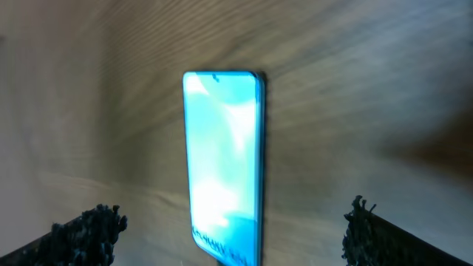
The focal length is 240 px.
My fingers vs the slim blue-screened phone at 224,93: how far apart, left to right in cm?
0.8 left

What is the forward (approach-axis) distance from the jaw tips to the slim blue-screened phone at 224,93 in cm?
9.1

